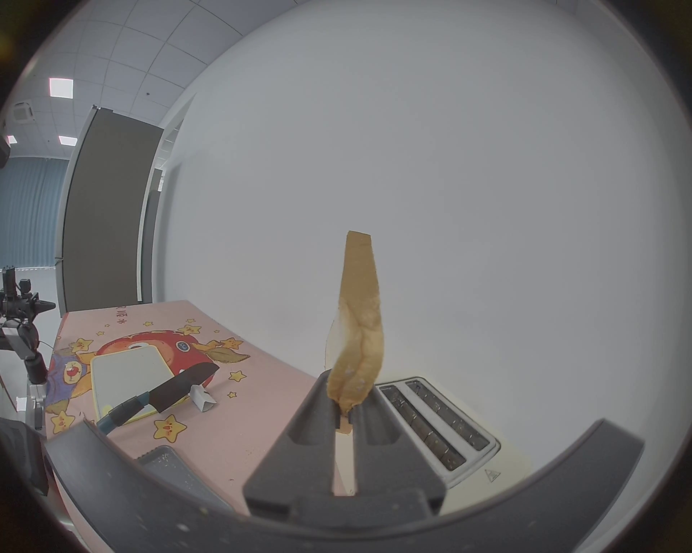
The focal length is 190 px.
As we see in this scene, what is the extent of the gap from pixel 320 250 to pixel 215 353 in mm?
414

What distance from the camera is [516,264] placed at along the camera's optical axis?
0.863 ft

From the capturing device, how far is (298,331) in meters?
0.46

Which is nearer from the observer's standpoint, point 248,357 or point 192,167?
point 248,357

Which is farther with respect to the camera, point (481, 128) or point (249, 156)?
point (249, 156)

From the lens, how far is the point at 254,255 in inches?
20.50

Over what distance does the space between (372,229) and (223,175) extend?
658mm

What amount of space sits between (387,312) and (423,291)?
8.3cm

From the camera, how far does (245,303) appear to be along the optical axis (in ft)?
1.78

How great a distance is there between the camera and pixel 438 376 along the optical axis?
318 mm

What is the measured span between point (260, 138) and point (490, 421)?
1.02 m

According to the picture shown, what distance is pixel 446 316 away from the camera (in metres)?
0.32

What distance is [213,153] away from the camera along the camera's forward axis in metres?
0.66

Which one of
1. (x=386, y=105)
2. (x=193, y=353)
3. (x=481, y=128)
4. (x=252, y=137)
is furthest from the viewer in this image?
(x=252, y=137)

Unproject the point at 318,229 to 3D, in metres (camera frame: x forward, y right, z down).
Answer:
(0.429, -0.064, -0.107)

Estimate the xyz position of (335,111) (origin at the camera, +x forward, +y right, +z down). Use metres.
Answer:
(0.400, -0.027, -0.433)

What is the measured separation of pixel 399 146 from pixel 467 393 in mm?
527

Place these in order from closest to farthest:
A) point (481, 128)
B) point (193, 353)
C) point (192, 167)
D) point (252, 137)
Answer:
point (481, 128) → point (193, 353) → point (252, 137) → point (192, 167)

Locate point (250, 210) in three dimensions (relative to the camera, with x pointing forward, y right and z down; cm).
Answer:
(53.2, -29.9, -20.1)

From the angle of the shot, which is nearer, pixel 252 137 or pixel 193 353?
pixel 193 353

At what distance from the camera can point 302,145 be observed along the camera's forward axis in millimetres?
446

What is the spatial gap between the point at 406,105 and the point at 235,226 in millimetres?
603

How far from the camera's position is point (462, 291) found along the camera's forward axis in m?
0.31
